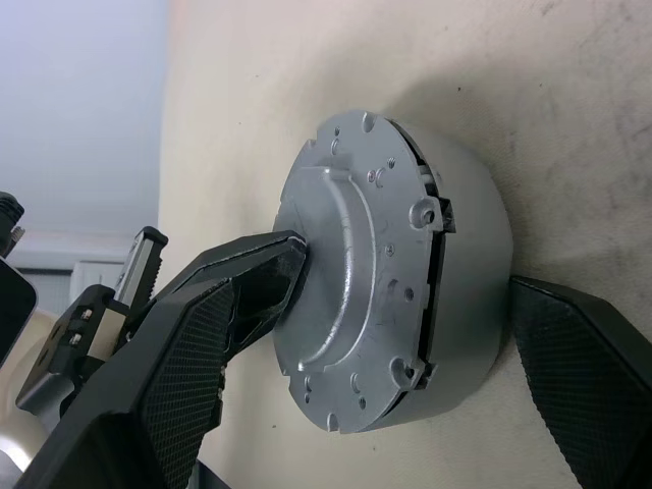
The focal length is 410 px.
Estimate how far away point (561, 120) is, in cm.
9.1
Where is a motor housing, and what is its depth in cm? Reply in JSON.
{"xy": [463, 256], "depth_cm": 8.3}
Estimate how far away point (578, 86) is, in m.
0.088
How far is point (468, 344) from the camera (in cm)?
8.8
